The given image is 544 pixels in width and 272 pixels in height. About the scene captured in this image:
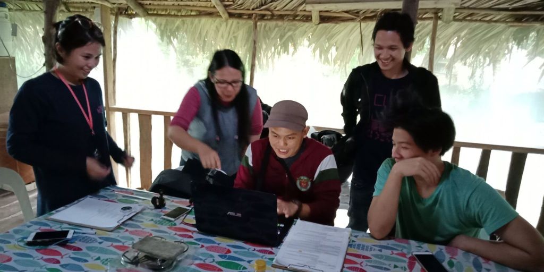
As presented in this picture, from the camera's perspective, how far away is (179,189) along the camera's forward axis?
162cm

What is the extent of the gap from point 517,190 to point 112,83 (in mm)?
3665

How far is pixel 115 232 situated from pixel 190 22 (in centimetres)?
254

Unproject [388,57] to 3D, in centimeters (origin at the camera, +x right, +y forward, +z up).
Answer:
(57, 164, 39)

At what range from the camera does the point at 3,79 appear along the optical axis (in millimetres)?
3580

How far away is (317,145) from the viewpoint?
1.43 meters

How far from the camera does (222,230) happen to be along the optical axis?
3.75 ft

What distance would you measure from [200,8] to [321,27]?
114 centimetres

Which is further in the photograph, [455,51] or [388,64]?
[455,51]

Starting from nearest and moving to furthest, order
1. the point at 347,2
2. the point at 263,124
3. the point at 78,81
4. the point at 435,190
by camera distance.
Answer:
the point at 435,190, the point at 78,81, the point at 263,124, the point at 347,2

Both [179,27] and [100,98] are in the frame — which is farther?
[179,27]

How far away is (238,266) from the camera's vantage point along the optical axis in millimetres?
982

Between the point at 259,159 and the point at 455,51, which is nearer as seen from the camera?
the point at 259,159

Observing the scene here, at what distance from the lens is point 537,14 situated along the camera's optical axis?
2457 mm

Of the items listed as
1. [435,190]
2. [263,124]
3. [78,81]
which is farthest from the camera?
[263,124]

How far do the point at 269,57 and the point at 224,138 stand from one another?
1641 millimetres

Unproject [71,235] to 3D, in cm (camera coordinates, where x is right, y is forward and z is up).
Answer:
(-65, 110, -33)

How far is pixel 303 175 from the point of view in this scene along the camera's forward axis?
4.59ft

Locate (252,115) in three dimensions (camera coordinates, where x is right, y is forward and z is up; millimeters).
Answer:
(-104, 1762, 107)

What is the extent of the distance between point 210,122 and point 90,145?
1.80 ft

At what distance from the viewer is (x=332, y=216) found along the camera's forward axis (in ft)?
4.53

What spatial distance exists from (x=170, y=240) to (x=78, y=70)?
32.4 inches

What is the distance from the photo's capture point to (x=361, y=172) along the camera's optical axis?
185 centimetres
